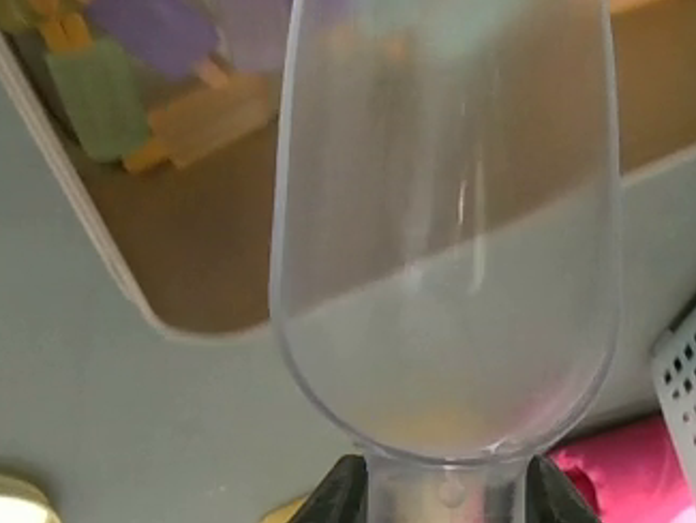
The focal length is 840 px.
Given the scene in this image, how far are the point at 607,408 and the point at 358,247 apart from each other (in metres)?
0.380

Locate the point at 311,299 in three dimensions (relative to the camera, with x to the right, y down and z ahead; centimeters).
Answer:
(-0.6, 0.6, 14.3)

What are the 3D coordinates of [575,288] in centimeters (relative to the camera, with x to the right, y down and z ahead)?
(3.9, 0.5, 14.2)

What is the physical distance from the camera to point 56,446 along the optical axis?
0.280m

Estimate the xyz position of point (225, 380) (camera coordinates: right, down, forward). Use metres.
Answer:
(-0.041, 0.041, 0.293)

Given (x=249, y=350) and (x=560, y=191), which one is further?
(x=249, y=350)

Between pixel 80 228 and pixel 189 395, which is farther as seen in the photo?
pixel 189 395

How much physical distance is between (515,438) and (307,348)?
37 millimetres

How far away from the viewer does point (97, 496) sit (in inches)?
12.36

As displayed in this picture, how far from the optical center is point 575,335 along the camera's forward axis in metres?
0.140

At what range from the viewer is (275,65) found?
20.1cm

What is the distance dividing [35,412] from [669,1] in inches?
8.55

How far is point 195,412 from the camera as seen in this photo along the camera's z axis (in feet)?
0.984

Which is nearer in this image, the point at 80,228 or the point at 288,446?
the point at 80,228

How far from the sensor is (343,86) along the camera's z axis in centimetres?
14.8

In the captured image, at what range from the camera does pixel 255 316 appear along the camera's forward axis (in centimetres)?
17.9

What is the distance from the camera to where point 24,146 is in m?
0.195

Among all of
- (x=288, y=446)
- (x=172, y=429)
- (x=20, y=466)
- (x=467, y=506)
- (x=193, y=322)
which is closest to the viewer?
(x=467, y=506)

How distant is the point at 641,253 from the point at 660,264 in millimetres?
24

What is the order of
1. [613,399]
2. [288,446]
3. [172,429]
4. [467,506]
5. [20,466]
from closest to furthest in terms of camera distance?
[467,506], [20,466], [172,429], [288,446], [613,399]

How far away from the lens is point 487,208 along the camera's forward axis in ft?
0.476

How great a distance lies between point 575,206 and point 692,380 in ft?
0.978

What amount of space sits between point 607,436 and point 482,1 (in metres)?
0.403
